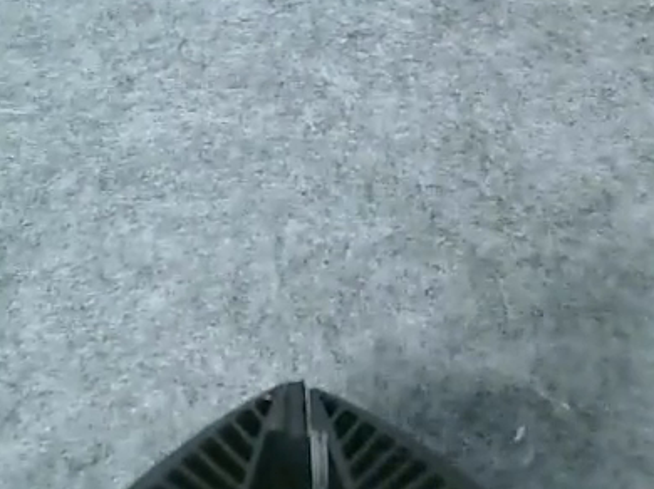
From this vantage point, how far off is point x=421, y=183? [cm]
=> 17.0 cm.
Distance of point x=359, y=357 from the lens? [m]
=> 0.158 m.
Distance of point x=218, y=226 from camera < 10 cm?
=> No.
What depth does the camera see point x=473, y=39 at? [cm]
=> 18.4 cm.
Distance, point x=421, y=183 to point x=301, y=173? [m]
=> 0.027 m.
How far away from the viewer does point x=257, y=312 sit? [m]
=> 0.163 m.
